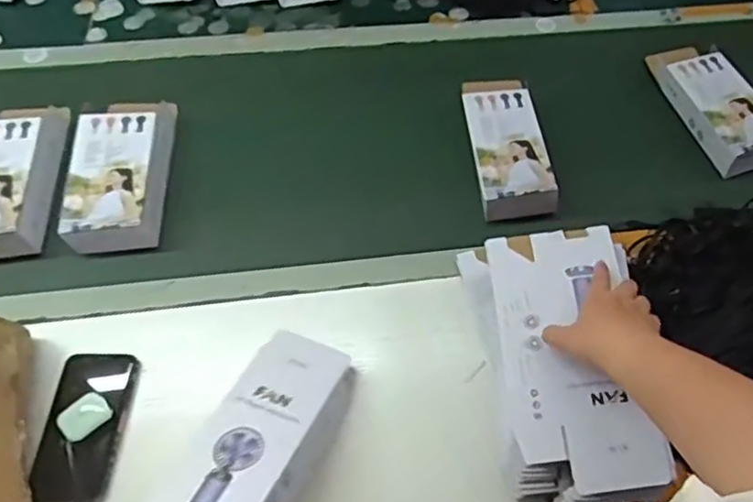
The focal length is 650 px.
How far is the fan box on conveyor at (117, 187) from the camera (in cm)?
86.0
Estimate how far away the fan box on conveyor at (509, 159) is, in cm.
90.0
